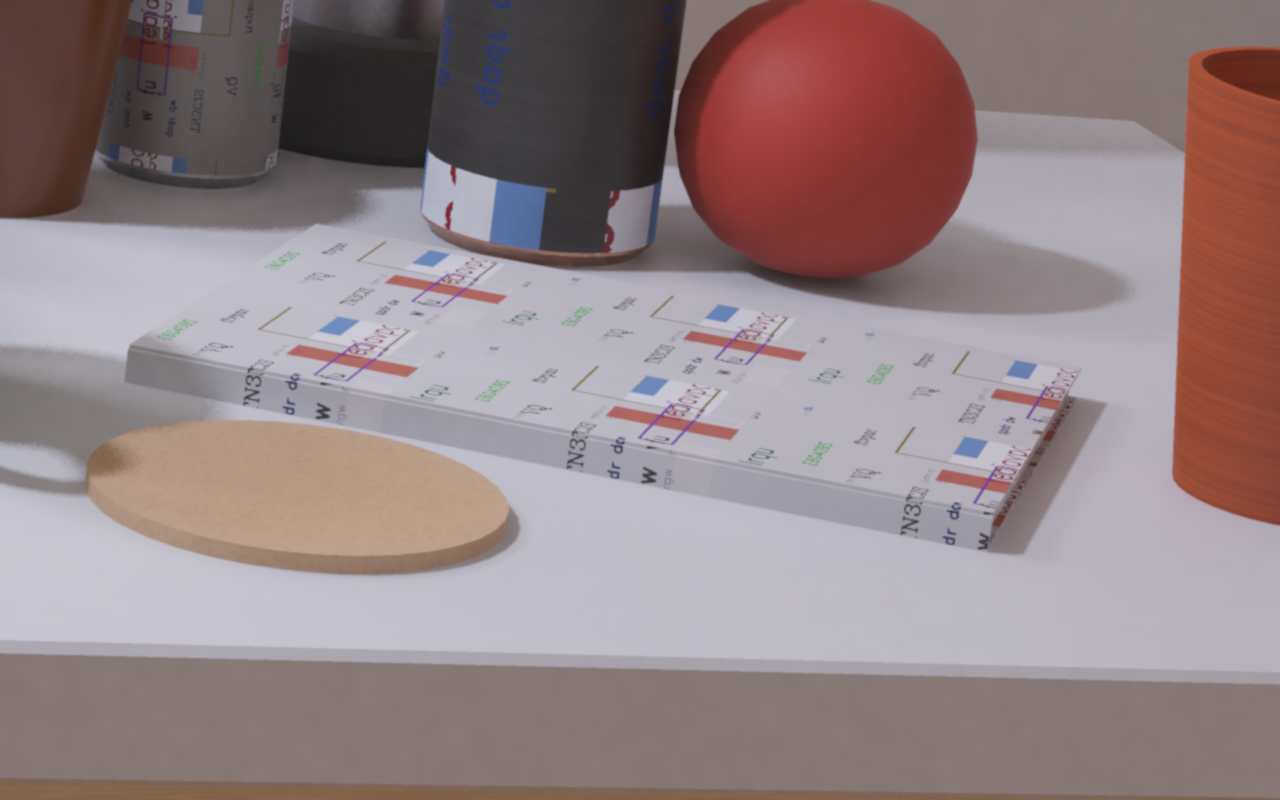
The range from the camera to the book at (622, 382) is 1014 millimeters.
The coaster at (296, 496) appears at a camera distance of 913 millimeters.
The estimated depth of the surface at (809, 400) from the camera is 1020 millimeters.
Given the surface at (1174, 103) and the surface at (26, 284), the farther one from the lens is the surface at (1174, 103).
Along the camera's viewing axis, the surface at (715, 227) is 1163 millimeters out.
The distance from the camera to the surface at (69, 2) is 1105 millimeters.
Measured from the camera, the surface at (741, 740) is 865 millimeters away.
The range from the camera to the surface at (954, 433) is 1008 millimeters.
